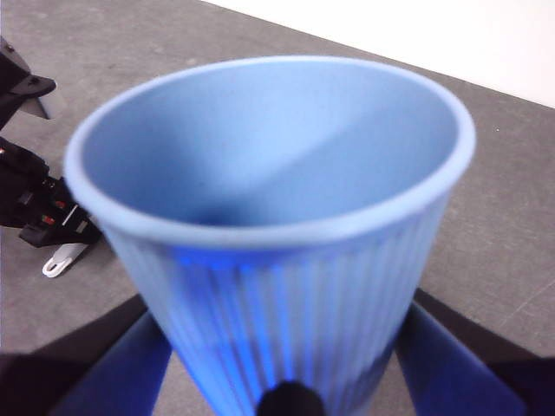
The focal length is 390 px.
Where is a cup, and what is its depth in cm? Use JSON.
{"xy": [278, 217], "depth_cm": 13.2}
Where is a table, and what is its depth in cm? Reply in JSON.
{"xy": [486, 242], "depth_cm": 44.8}
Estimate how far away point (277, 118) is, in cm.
11.4
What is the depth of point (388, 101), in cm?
9.7
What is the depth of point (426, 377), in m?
0.098
